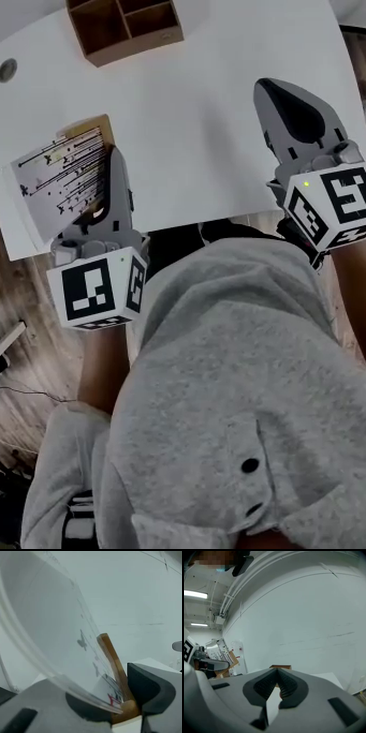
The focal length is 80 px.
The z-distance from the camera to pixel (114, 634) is 74.1 centimeters.
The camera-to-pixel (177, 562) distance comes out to 43.5 centimeters.
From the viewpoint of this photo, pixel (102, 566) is 59.4 centimeters away.
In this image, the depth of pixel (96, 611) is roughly 69.4 centimeters.
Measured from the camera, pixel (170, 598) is 64.6 centimeters away.
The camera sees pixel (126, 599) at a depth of 66.8 centimeters.
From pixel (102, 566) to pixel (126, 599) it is 44.0 centimeters.
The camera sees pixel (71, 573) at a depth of 61.6 centimeters.
